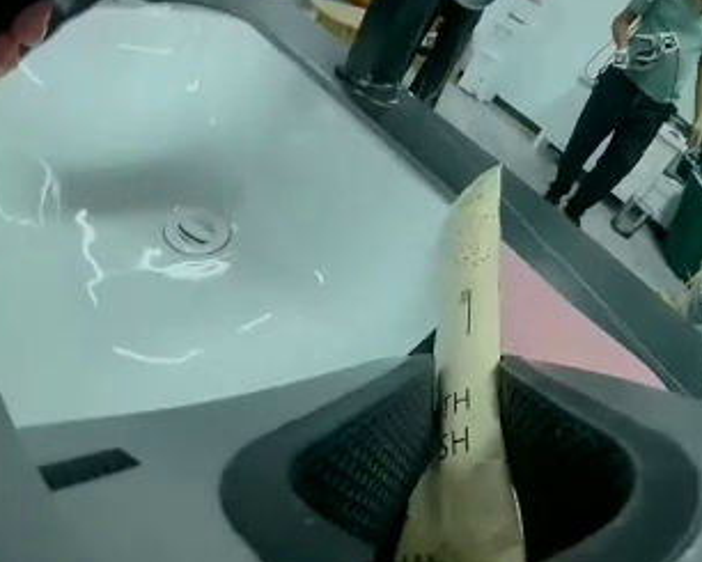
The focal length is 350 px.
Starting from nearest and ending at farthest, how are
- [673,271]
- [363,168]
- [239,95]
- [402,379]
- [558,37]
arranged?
[402,379] → [363,168] → [239,95] → [673,271] → [558,37]

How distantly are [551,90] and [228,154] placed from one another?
3.433m

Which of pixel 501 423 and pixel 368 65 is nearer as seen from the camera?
pixel 501 423

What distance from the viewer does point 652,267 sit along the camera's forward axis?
1906mm

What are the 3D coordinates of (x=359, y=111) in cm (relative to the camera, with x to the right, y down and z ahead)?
(0.1, -14.3, 27.9)

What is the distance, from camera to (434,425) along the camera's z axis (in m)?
0.110

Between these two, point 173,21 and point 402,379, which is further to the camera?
point 173,21

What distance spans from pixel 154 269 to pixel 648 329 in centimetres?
40.6

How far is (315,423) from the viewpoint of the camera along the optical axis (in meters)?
0.078

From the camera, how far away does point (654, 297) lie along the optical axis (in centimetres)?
23.4

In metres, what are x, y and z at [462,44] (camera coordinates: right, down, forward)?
(0.486, -1.136, 1.369)

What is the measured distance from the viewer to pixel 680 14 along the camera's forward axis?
2.624 feet

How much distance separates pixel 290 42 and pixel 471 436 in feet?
1.290

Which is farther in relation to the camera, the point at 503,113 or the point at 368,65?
the point at 503,113

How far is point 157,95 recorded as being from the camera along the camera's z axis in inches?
12.83

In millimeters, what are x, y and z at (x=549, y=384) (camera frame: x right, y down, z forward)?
(50, 30, 83)

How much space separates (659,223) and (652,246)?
0.433 metres

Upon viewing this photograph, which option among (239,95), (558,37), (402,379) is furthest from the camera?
(558,37)

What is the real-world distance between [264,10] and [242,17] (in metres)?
0.049

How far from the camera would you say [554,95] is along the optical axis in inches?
102.28

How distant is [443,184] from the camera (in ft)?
0.811

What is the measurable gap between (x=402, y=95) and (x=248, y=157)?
6.58 inches

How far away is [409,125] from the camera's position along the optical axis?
0.285m
